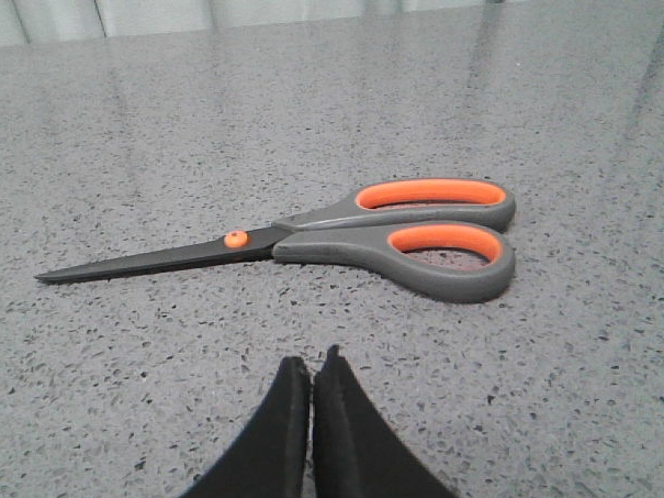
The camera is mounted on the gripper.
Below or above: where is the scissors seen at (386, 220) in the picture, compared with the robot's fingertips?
Above.
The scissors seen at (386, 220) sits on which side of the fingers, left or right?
Right.
